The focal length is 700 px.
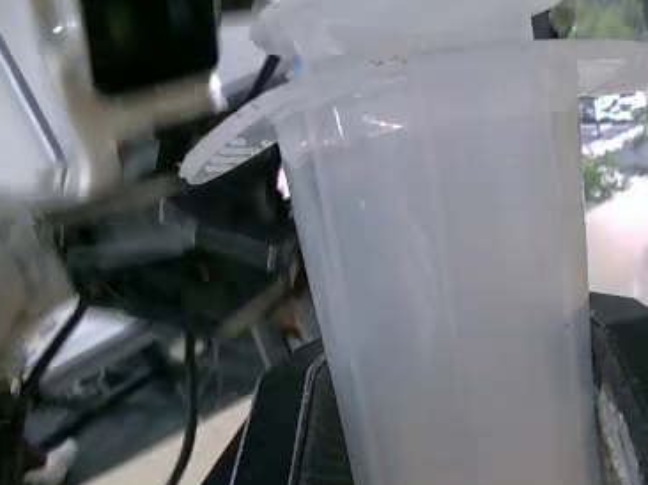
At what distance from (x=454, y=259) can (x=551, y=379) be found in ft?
0.059

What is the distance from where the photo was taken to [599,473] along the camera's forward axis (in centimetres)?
7.9

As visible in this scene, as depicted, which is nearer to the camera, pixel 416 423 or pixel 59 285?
pixel 416 423

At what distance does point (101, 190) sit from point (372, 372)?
0.487 feet

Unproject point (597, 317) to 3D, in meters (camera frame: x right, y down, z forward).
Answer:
(0.032, 0.009, 0.079)

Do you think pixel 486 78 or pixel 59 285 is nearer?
pixel 486 78

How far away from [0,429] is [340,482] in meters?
0.256

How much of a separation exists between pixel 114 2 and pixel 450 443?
14.9 centimetres

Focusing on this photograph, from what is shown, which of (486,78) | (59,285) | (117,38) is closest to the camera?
(486,78)

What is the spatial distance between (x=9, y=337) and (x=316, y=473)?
0.755 feet

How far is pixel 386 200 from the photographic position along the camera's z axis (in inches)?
2.92

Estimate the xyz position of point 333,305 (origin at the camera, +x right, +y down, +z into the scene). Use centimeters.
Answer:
(0.1, 0.7, 8.1)

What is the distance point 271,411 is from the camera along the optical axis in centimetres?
7.7

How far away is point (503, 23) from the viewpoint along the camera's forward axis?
7.8 cm

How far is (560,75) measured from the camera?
7.3cm

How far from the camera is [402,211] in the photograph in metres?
0.074

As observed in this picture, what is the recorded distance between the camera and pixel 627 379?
6.8cm

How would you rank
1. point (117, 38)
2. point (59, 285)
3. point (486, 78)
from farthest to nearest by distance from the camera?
point (59, 285) > point (117, 38) > point (486, 78)

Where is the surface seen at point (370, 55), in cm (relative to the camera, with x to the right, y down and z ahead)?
(0.5, -2.0, 7.9)

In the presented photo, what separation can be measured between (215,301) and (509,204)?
133 millimetres

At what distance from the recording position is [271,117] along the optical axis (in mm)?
80

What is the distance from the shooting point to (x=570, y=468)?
0.077 metres

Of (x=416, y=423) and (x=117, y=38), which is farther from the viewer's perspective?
(x=117, y=38)
